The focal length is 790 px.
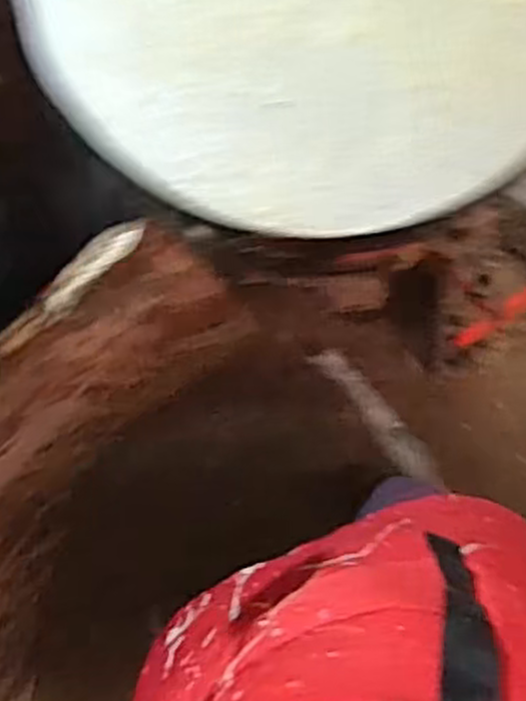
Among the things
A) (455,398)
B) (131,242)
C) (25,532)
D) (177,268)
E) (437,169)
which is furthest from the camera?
(455,398)

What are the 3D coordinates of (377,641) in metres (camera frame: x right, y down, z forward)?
(0.066, 0.166, 0.450)

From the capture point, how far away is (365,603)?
51.3cm

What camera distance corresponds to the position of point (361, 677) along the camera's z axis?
0.408 m

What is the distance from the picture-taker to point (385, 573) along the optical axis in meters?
0.567

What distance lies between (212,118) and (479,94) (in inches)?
6.83

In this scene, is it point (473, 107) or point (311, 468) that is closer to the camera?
point (473, 107)

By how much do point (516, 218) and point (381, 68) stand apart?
89.0 centimetres

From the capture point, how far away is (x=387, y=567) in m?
0.582

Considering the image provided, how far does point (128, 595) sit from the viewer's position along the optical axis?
4.445 feet

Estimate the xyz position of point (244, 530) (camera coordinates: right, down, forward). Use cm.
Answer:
(-2.7, 31.4, 140.1)

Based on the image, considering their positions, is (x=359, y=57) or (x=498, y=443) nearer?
(x=359, y=57)

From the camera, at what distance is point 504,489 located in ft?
4.472

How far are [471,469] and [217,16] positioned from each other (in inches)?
40.33

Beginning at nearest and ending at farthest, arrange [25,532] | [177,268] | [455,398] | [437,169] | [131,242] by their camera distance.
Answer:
[437,169] < [131,242] < [177,268] < [25,532] < [455,398]

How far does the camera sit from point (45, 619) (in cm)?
129.0

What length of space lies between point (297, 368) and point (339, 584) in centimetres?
82.6

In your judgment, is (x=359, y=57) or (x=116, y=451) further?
(x=116, y=451)

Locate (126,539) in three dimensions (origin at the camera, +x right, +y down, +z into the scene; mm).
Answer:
(-221, 314, 1358)

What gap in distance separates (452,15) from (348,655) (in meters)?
0.393

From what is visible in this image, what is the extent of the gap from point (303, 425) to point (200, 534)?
10.07 inches

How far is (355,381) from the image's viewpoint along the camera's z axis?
1.383 meters

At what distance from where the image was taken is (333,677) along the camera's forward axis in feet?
1.359
